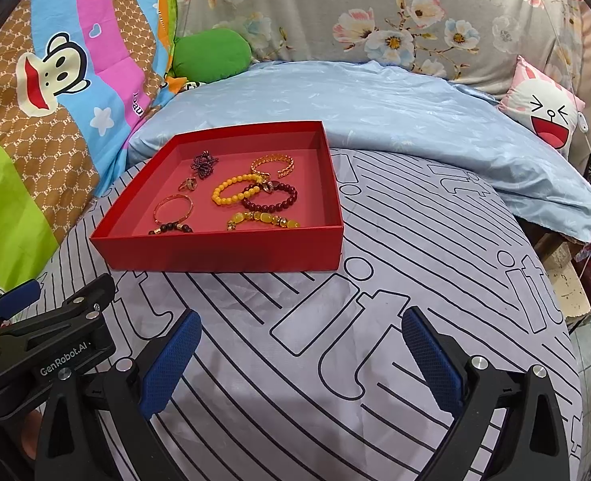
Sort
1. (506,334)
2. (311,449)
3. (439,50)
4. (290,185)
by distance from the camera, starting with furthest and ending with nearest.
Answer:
(439,50), (290,185), (506,334), (311,449)

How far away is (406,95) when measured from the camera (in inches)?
21.95

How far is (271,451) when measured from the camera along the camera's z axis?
4.43 inches

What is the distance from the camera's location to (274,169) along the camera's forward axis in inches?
13.01

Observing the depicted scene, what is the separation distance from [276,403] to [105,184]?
0.47 metres

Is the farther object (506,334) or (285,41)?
(285,41)

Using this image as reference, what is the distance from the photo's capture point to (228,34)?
761 millimetres

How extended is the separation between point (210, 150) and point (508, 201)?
1.849ft

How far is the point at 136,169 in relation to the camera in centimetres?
38.2

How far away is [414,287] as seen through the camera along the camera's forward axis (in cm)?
19.0

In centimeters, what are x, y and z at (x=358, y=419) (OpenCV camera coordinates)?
(3.9, 11.3, 12.4)

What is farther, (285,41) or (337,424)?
(285,41)

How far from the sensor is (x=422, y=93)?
59.9cm

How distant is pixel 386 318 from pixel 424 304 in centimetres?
3.6

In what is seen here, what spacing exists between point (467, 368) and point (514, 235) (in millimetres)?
284

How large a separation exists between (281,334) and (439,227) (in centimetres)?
19.9

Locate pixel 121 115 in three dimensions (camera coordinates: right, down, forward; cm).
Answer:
(-36.9, -26.3, 38.2)

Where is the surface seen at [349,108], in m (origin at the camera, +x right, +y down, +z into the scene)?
(0.105, -0.262, 0.436)

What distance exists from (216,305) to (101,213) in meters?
0.28

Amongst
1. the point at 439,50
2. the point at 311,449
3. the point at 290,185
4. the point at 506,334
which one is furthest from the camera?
the point at 439,50

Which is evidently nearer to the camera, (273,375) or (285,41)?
(273,375)

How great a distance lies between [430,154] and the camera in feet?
1.13

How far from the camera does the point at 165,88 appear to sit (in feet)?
1.95
